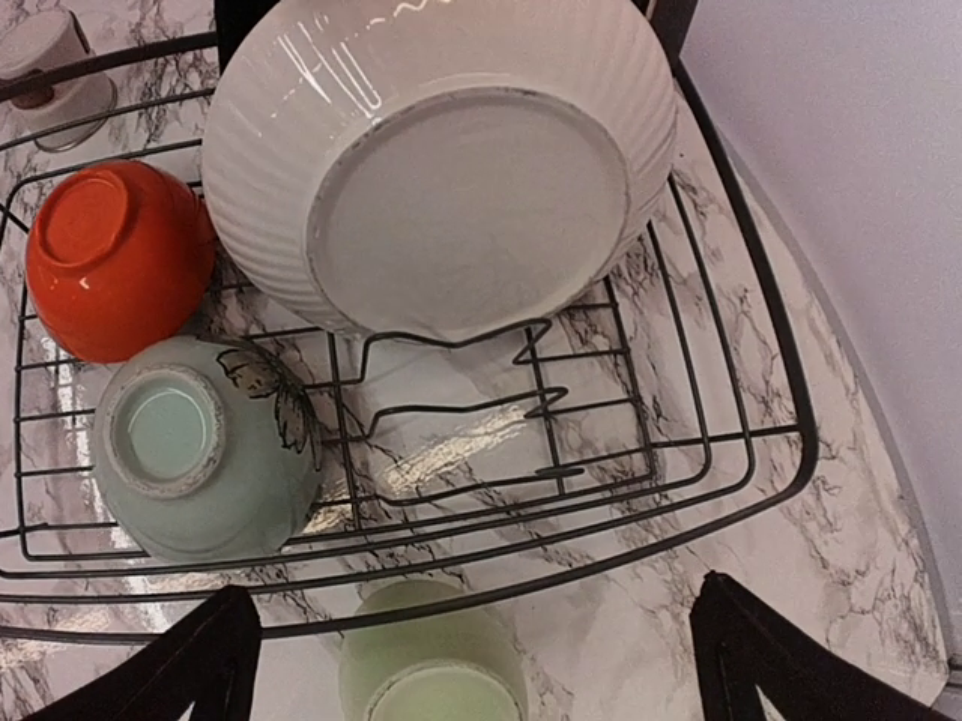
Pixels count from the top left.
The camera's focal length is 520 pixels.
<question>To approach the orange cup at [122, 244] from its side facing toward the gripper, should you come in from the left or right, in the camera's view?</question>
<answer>Right.</answer>
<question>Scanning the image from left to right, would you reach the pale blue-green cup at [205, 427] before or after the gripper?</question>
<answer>Before.</answer>
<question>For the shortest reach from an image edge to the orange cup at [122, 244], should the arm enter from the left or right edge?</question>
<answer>Left.</answer>
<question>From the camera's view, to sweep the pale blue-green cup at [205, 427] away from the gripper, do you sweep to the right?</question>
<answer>No.</answer>
